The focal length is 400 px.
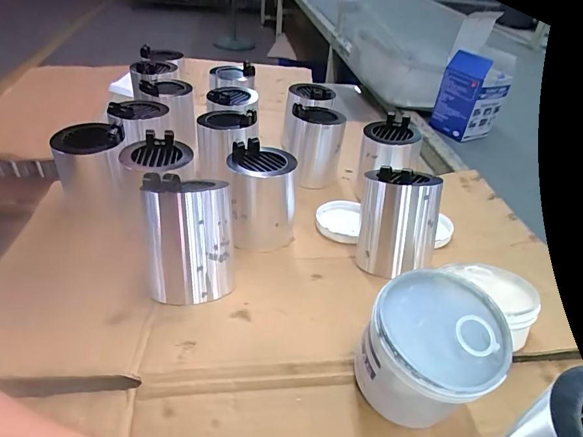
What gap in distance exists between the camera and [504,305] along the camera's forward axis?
12.42 inches

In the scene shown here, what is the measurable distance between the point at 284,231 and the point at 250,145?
0.121 m

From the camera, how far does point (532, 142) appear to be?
3.077 ft

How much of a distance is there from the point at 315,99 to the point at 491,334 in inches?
21.04

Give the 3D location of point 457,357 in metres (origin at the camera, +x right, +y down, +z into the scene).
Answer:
(0.103, 0.086, 0.247)

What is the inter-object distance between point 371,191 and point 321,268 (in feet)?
0.362

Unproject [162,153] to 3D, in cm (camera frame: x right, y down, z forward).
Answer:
(-16.6, -8.4, 51.5)

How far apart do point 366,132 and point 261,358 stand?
15.52 inches

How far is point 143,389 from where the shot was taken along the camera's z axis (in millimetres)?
288

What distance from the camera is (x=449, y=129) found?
876 mm

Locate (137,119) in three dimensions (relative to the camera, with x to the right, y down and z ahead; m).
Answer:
(-0.218, -0.140, 0.564)

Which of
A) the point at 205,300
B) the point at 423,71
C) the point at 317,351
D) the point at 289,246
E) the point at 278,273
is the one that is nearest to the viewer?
the point at 317,351

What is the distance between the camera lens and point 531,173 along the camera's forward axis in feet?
3.238

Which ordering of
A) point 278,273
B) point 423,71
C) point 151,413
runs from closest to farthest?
point 151,413 → point 278,273 → point 423,71

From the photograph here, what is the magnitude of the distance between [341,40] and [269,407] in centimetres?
142.5

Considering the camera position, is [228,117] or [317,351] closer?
[317,351]

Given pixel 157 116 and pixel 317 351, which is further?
pixel 157 116

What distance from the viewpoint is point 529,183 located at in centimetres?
100.0

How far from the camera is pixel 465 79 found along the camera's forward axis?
32.44 inches

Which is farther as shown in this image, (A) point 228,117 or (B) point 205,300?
(A) point 228,117

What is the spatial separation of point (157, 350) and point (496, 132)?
86.4 centimetres

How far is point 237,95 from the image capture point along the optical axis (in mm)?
689

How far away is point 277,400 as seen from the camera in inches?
11.49
